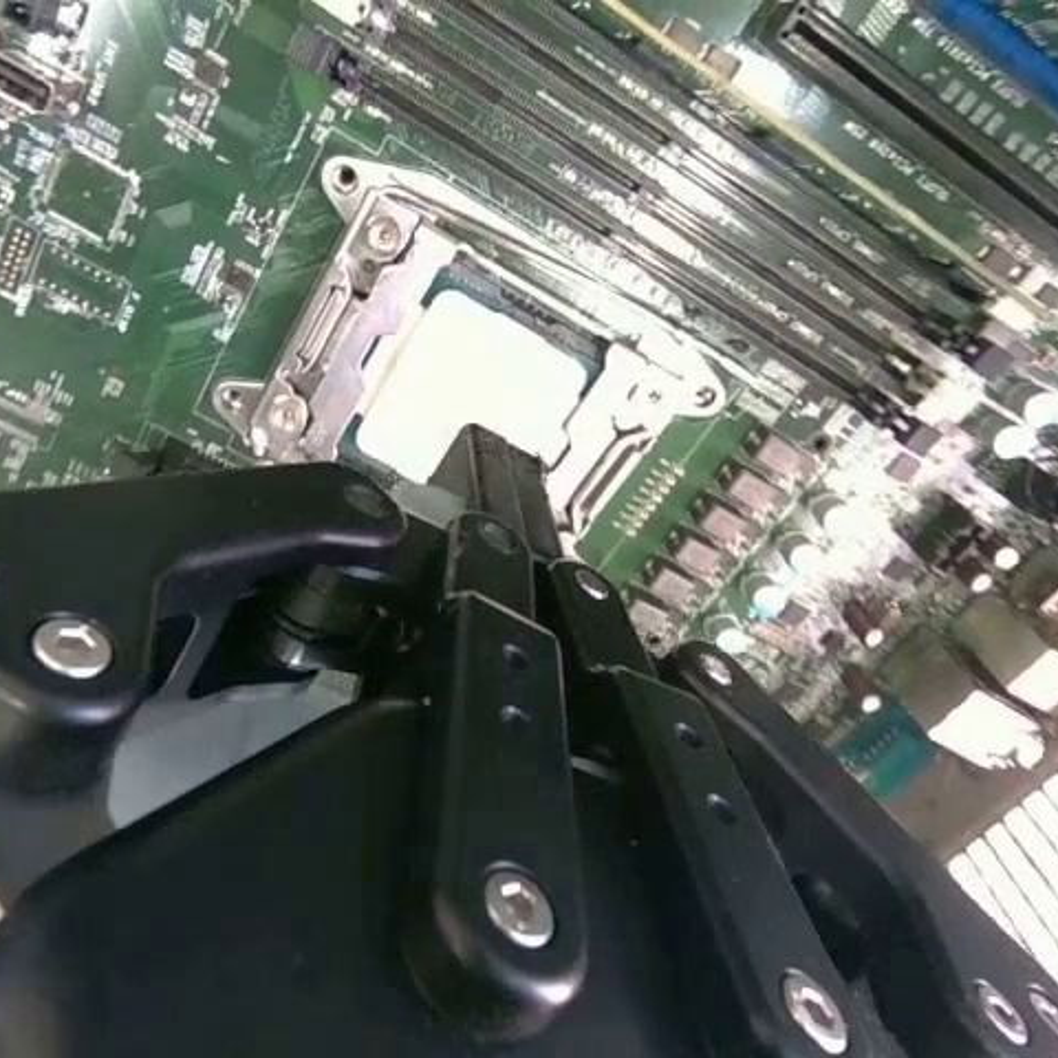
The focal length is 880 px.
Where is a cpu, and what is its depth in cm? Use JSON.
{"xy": [468, 380], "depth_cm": 19.6}
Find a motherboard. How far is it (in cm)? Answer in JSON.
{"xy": [80, 199], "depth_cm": 18.6}
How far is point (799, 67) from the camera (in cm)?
17.1
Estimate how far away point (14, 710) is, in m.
0.065
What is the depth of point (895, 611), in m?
0.231
